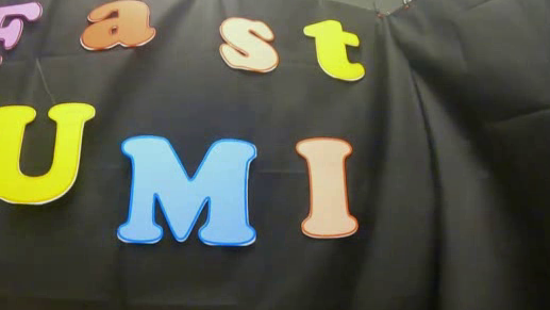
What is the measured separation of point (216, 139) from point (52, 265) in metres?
0.592

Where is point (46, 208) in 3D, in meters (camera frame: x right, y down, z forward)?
(-0.582, 0.145, 0.725)

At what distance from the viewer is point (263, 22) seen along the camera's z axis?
1162 millimetres

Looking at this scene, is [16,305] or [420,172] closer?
[16,305]

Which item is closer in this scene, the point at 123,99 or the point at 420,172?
the point at 123,99

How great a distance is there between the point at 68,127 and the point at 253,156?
0.519m

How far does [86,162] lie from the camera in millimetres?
798

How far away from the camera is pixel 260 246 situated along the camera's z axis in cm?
87.8

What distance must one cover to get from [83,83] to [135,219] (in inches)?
19.10

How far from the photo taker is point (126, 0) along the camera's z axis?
103.0 cm

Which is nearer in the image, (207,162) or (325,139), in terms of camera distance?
(207,162)

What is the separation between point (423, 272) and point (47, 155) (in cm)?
117.6

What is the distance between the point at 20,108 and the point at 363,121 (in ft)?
3.451

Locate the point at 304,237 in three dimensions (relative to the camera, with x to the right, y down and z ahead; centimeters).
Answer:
(9.0, 24.6, 92.3)

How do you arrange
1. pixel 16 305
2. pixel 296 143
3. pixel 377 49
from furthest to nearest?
1. pixel 377 49
2. pixel 296 143
3. pixel 16 305

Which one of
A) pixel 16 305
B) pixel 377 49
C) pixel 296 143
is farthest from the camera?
pixel 377 49

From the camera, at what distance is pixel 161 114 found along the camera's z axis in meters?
0.910

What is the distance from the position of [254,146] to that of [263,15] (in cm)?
59.4

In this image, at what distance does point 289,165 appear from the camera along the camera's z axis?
3.209 ft

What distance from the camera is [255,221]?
0.895m

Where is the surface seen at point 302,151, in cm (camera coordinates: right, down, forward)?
(8.2, -1.2, 100.2)

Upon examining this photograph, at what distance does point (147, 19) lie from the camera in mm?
1019

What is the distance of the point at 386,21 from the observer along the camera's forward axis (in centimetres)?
133.2
